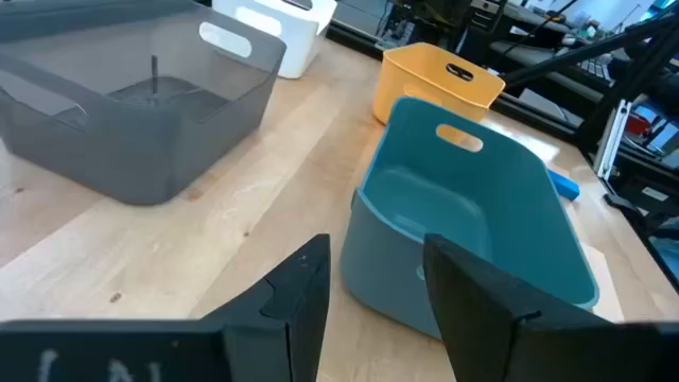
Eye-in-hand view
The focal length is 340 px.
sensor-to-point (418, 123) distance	33.2 cm.
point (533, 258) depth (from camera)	24.3 cm.
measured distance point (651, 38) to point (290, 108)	59.9 cm.
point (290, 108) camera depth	39.9 cm.
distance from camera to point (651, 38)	54.9 cm.
